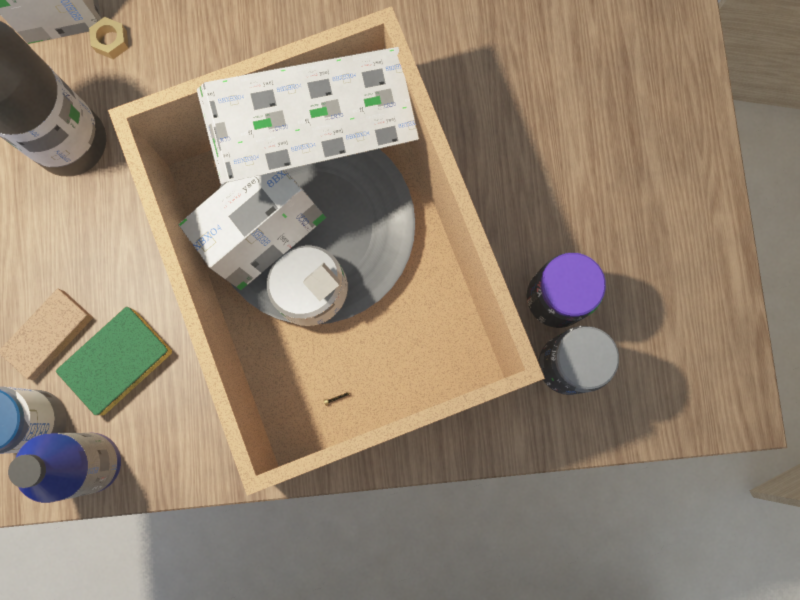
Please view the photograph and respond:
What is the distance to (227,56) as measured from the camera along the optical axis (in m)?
1.080

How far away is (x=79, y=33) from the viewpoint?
3.550 ft

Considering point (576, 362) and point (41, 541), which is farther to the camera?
point (41, 541)

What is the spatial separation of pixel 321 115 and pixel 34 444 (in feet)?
1.385

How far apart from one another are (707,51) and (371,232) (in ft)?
1.503

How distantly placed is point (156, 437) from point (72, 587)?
2.642 ft

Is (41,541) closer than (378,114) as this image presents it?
No

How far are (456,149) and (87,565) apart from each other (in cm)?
109.7

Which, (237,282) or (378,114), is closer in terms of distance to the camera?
(378,114)

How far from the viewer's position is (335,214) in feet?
3.436

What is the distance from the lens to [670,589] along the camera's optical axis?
65.32 inches

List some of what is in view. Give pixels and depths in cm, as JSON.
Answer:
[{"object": "nut", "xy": [103, 30], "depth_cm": 107.3}, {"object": "jar", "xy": [566, 290], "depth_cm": 94.1}]

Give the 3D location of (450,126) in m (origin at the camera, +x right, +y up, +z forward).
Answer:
(0.060, 0.205, 1.069)

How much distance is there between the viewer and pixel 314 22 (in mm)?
1086

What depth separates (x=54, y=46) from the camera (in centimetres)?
108.1

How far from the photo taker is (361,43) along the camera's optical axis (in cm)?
93.4

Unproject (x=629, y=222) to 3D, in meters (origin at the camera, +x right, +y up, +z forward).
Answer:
(0.267, 0.090, 1.054)

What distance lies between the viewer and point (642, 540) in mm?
1671
